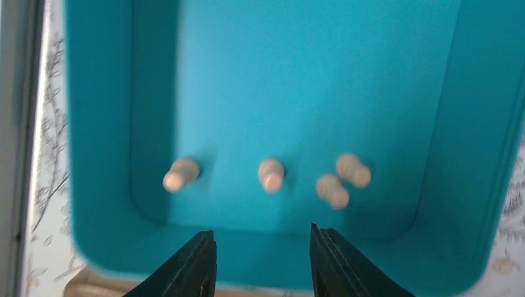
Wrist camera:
How far in front of the tool tip does the teal tray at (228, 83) sit along the approach axis, ignoring sideways offset (centimeters)? Answer in a sentence.
The teal tray lies ahead of the gripper tips, along the gripper axis, by 8.5 centimeters.
Tell me if the teal tray is further right than the fingers.
No.
